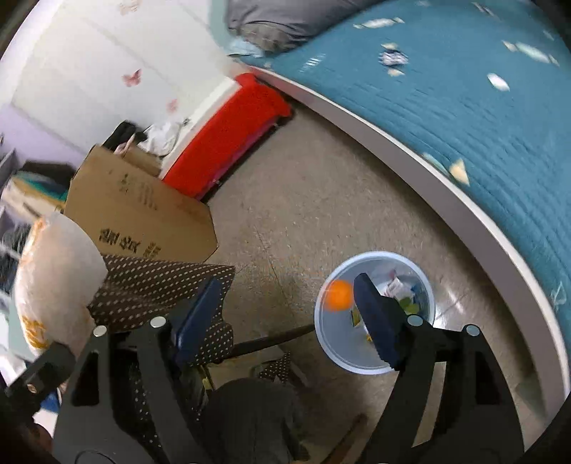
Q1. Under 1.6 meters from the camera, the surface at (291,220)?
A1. Yes.

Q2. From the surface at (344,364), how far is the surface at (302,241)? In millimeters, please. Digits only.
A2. 543

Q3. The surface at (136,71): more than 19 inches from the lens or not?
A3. Yes.

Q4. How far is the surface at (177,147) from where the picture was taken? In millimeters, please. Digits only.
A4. 1068

